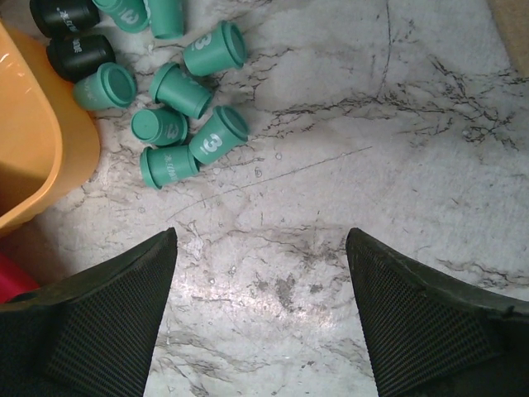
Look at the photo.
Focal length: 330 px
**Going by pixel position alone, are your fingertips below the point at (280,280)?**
no

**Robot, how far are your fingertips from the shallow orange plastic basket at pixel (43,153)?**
0.263m

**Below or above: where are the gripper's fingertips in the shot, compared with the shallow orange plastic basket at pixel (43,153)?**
below

